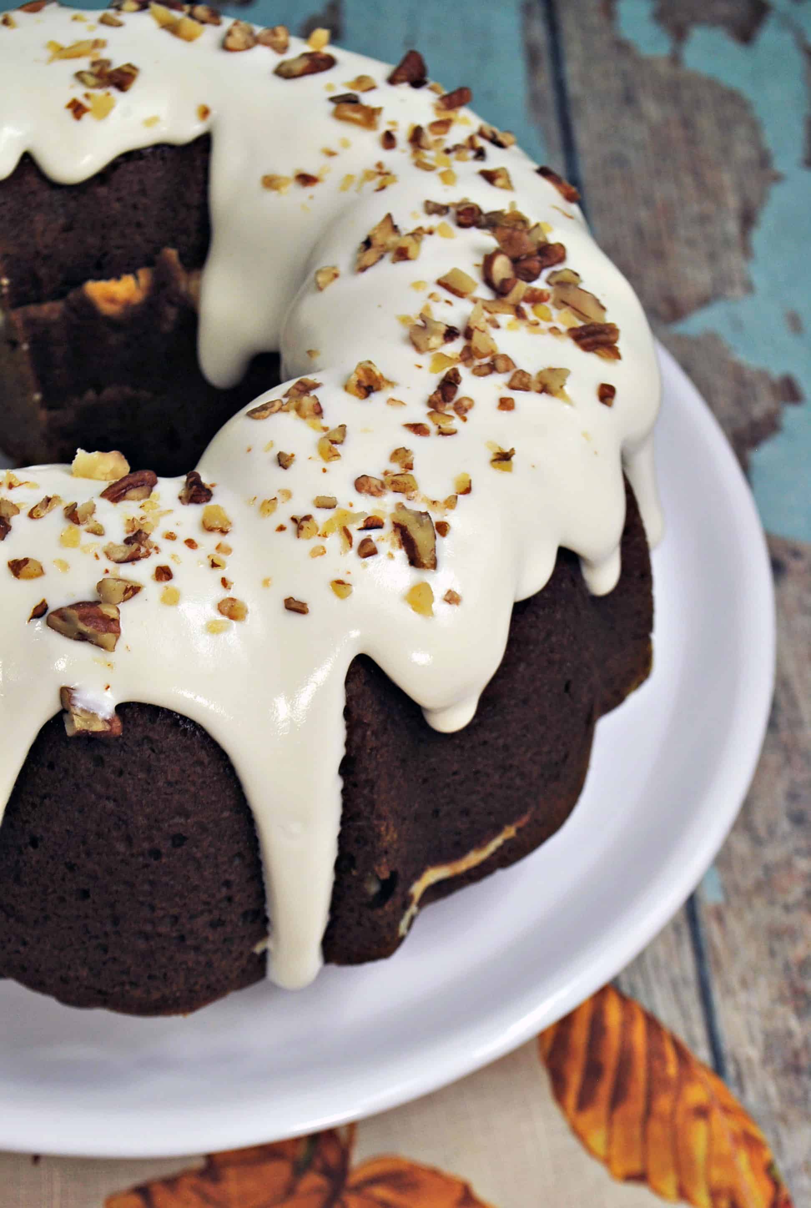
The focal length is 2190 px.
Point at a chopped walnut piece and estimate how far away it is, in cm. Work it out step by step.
Pixel: (87, 623)
Edges: (47, 615), (120, 630)
Size in pixels = √((120 − 47)² + (630 − 615)²) = 75 px
True size ≈ 1.5 cm
Distance from the camera = focal length × true size ÷ size in pixels = 2190 × 1.5 ÷ 75 = 43.8 cm
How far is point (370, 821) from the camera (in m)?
0.485
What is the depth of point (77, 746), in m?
0.458
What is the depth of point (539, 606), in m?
0.497
